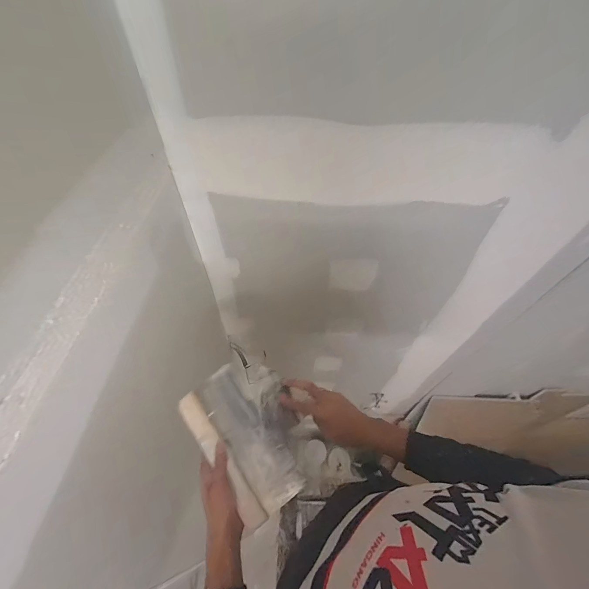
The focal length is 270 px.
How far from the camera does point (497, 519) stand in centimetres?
22.1

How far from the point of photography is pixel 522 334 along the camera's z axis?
1209 millimetres

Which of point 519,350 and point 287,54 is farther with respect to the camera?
point 519,350

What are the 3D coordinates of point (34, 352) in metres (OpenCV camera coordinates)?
(-0.268, 0.060, 0.281)

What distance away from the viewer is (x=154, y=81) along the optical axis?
1.484 feet

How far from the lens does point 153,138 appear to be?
506 millimetres

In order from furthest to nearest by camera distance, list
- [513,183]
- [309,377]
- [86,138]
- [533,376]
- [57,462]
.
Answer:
[533,376], [309,377], [513,183], [86,138], [57,462]

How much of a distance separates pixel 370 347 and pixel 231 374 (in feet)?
2.60

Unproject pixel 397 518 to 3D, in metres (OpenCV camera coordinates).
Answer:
(0.103, 0.223, 0.273)

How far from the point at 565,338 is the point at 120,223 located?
158.2 centimetres

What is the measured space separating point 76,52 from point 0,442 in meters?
0.53

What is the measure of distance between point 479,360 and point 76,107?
1.73 metres

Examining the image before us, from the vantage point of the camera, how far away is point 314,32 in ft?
1.45

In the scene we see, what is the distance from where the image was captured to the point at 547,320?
1082 mm

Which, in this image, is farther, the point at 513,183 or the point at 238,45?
the point at 513,183

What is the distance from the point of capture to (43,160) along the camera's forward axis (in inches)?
15.84

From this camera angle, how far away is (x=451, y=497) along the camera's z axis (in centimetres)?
26.3

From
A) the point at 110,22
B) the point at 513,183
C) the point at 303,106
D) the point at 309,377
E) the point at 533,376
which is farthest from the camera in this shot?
the point at 533,376

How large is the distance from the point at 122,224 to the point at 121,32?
27.9 centimetres

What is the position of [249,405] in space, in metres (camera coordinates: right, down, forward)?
(-0.082, 0.201, 0.495)

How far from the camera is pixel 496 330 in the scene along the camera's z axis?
126.5 cm

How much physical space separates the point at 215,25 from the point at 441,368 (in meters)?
1.61
